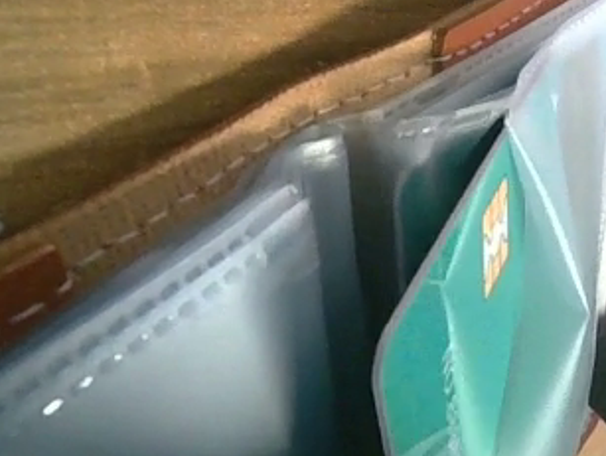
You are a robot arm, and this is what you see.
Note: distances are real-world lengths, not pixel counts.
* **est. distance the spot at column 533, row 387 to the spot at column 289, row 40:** 0.059 meters.
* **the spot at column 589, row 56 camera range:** 0.096 meters.
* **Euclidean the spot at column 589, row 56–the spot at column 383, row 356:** 0.054 meters.
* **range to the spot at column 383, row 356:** 0.066 meters.
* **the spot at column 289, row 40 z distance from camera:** 0.072 meters.
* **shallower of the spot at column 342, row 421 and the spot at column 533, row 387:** The spot at column 342, row 421.
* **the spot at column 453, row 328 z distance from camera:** 0.076 meters.
